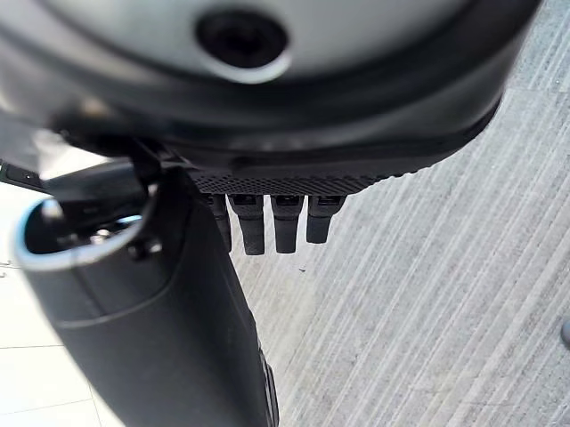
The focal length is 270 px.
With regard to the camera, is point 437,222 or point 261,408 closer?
point 261,408

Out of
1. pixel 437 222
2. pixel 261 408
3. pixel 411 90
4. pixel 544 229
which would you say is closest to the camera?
pixel 411 90

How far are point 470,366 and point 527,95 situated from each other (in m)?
0.589

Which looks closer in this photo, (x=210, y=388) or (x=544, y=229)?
(x=210, y=388)

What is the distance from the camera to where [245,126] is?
0.167 feet

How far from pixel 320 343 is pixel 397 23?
0.893m

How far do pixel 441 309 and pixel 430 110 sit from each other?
70.0 centimetres

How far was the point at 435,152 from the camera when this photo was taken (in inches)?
2.53

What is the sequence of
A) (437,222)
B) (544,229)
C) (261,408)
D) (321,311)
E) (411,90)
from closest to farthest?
(411,90), (261,408), (544,229), (437,222), (321,311)

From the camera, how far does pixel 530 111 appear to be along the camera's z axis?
22.07 inches

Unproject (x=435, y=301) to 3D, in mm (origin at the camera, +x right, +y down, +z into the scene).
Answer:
(357, 184, 635)

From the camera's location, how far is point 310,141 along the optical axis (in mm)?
56

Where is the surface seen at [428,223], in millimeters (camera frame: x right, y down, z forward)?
(359, 2, 666)

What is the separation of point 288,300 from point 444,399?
0.499 metres

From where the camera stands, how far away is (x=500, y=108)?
597 mm

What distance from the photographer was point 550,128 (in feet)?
1.756

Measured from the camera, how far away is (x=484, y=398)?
21.70 inches

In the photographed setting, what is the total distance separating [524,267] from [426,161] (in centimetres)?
65.5

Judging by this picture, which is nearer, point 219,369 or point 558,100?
point 219,369

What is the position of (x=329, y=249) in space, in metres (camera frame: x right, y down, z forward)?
(0.147, 0.084, 0.848)

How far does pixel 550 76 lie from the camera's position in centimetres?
54.4

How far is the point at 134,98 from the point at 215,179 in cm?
2.8

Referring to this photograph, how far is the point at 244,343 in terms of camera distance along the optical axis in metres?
0.070
